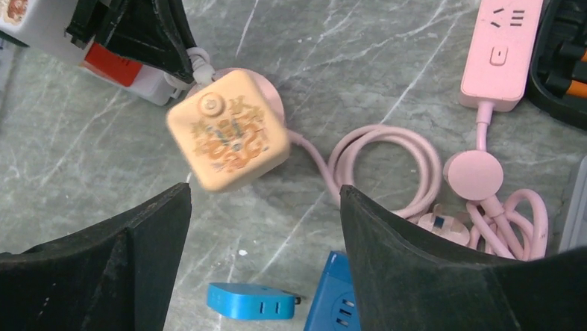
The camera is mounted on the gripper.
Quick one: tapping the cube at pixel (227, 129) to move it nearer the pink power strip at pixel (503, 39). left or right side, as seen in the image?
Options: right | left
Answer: left
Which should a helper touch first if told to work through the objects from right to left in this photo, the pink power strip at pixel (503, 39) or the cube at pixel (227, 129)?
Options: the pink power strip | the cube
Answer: the pink power strip
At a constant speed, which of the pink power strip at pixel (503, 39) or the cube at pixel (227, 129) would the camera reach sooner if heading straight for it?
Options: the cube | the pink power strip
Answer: the cube
